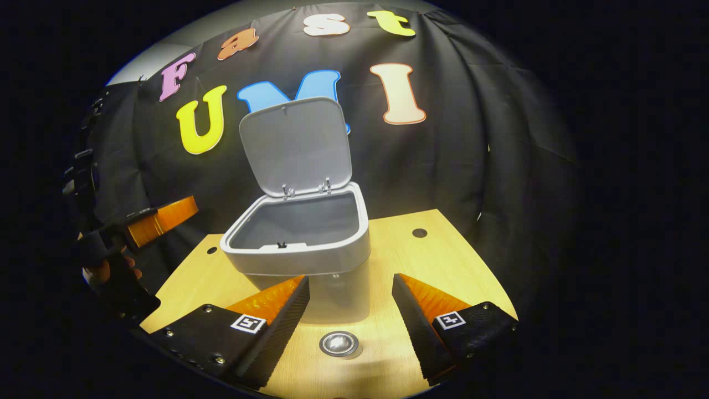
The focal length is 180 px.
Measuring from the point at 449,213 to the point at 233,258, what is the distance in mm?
761

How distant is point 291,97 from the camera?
1.463ft

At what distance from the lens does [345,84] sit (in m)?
0.456

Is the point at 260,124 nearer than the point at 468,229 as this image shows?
Yes

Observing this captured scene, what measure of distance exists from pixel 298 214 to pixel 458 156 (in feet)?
2.024

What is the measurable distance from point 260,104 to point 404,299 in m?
0.646

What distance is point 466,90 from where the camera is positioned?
458 millimetres

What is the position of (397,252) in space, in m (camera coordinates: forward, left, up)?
(0.477, -0.128, -0.156)

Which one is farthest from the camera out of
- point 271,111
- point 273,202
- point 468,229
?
point 468,229

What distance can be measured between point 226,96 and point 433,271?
907 millimetres

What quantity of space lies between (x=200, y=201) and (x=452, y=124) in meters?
1.085

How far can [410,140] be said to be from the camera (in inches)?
22.15

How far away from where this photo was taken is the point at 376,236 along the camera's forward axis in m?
0.566

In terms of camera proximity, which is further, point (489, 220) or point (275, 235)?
point (489, 220)

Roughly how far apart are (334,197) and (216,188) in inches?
21.38

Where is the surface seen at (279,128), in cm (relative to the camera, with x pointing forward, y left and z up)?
(26.2, 12.5, 14.6)

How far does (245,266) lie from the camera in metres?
0.167

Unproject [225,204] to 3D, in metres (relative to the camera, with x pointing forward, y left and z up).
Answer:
(0.577, 0.507, -0.001)

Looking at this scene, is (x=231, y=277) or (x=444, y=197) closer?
(x=231, y=277)

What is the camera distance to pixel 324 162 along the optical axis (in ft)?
1.007

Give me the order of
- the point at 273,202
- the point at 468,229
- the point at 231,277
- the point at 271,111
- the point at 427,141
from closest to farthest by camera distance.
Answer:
the point at 271,111 < the point at 273,202 < the point at 231,277 < the point at 427,141 < the point at 468,229

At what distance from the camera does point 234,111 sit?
43.0 cm

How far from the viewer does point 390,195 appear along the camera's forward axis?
2.099 feet
